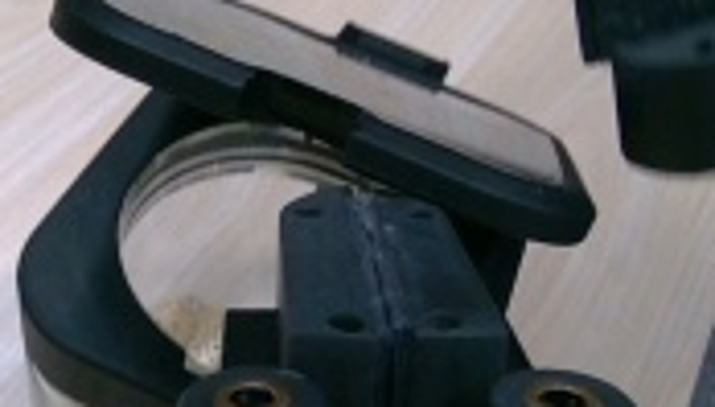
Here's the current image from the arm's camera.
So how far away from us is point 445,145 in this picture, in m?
approx. 0.154 meters
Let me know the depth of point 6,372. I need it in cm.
approx. 20.7 centimeters
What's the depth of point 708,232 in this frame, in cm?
approx. 30.5 centimeters
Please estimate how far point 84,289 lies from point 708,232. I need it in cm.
approx. 24.1 centimeters
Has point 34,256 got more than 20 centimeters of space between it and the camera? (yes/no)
no
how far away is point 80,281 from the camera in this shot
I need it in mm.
approx. 119 millimeters
